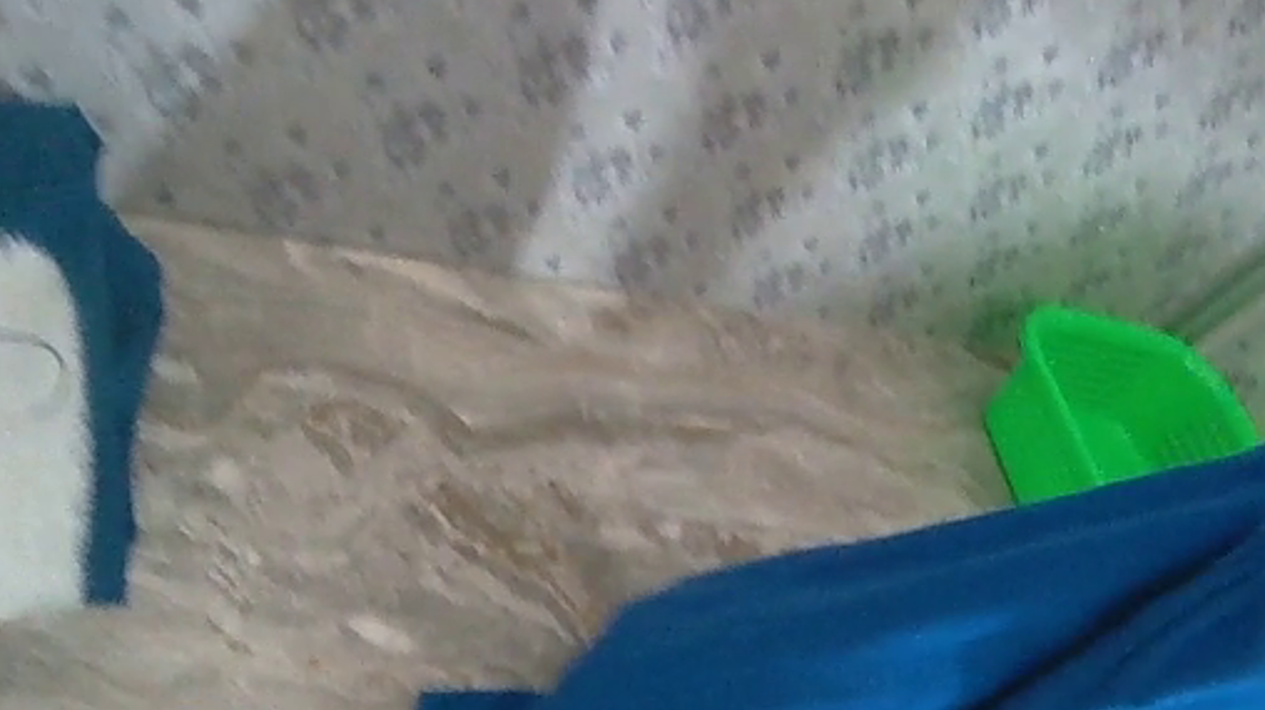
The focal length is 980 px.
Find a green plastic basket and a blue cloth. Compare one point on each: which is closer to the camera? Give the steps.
Green plastic basket: pixel (1106, 402), depth ~ 90.1 cm
Blue cloth: pixel (11, 205), depth ~ 35.6 cm
Depths: 35.6 < 90.1
Closer: blue cloth
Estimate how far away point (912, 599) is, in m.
0.301
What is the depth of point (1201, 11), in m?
0.609
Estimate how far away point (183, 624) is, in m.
0.438
